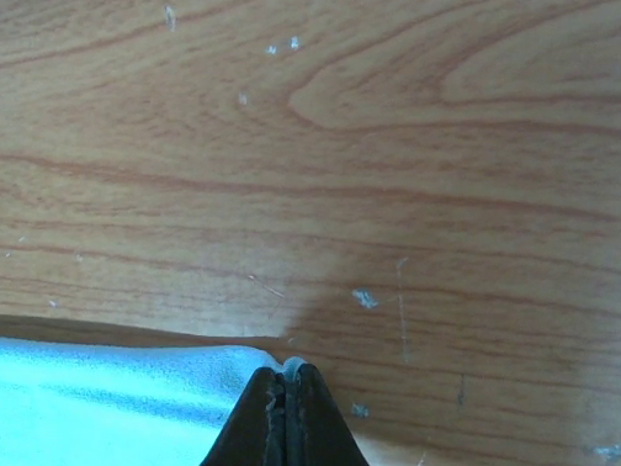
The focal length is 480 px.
Prompt: Depth of pixel (191, 344) from the viewer?
A: 16 centimeters
B: 25 centimeters
C: 40 centimeters
D: 10 centimeters
Response: D

Prompt: Estimate the camera's range to pixel (471, 381).
A: 15 centimeters
B: 9 centimeters
Response: B

Prompt: Compute the depth of pixel (461, 11) in camera coordinates.
A: 2 centimeters
B: 4 centimeters
C: 8 centimeters
D: 5 centimeters
Response: C

Prompt: Is pixel (404, 276) more than 4 centimeters from where the picture was taken?
A: Yes
B: No
Response: A

Prompt: Would you say pixel (477, 153) sits under 20 centimeters away from the camera?
A: Yes
B: No
Response: A

Prompt: Give me the range from the camera to pixel (540, 205).
A: 11 centimeters
B: 16 centimeters
C: 8 centimeters
Response: C

Prompt: What's the distance to pixel (187, 160) from the camera position?
A: 15 centimeters
B: 9 centimeters
Response: B

Prompt: Determine the distance from pixel (461, 11) to pixel (191, 344).
A: 3 centimeters
B: 2 centimeters
C: 5 centimeters
D: 8 centimeters
Response: D

